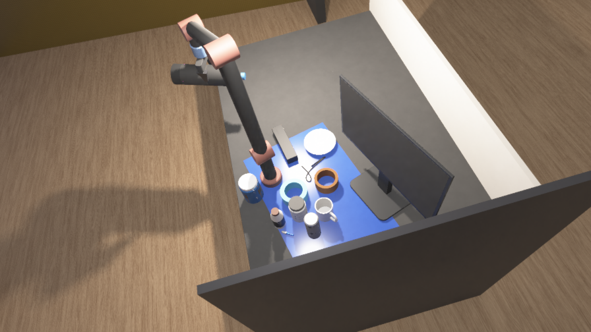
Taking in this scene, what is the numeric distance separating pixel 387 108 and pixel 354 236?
2.159ft

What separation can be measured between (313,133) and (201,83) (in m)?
0.54

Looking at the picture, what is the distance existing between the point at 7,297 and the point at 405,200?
2.32 m

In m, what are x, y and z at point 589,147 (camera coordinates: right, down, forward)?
(1.727, -0.107, 2.096)

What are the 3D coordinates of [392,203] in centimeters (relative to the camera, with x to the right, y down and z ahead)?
(38.2, 14.9, 139.9)

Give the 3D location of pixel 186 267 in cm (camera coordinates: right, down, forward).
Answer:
(-62.0, 58.2, 203.7)

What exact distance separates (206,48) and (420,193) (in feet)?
2.56

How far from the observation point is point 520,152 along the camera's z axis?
2.14 meters

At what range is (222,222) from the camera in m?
2.16

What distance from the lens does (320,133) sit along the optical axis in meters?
1.63

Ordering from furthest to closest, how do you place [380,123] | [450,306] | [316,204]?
[450,306], [316,204], [380,123]

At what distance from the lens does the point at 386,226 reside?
1363 mm

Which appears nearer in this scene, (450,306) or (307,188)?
(307,188)

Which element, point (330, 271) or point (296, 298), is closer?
point (330, 271)

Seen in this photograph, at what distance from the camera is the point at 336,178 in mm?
1452

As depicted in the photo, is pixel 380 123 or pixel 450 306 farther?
pixel 450 306

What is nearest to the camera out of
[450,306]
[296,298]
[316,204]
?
[296,298]

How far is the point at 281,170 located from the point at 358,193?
349 mm

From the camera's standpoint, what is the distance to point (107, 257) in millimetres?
2140

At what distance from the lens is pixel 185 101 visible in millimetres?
2776

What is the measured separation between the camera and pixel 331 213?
134.8cm

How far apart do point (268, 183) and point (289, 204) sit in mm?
196

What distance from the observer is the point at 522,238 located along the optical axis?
1026 mm
